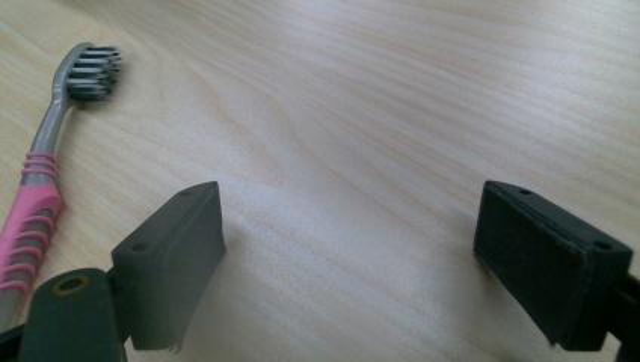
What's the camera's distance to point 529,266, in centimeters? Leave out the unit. 7.2
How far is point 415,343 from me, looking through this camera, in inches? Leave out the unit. 3.6
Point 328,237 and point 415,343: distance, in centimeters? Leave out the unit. 3.9
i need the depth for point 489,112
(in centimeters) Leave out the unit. 12.9
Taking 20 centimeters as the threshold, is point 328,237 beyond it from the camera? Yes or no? no
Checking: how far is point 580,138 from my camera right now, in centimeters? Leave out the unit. 12.3
